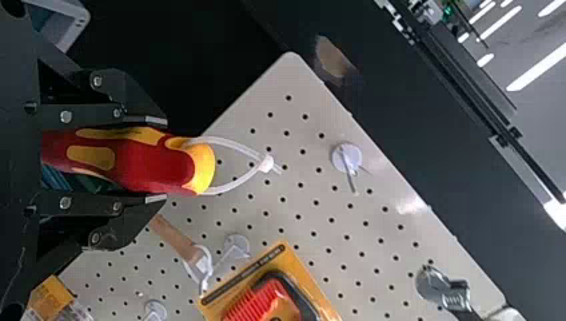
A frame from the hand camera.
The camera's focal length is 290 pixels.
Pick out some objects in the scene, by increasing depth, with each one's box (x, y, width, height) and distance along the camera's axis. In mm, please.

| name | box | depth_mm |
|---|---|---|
| wooden tool handle | [150, 214, 53, 49] | 284 |
| yellow package | [198, 242, 144, 79] | 297 |
| white pegboard hook | [331, 143, 32, 52] | 334 |
| white pegboard | [61, 54, 444, 267] | 357 |
| white pegboard hook | [214, 234, 37, 38] | 373 |

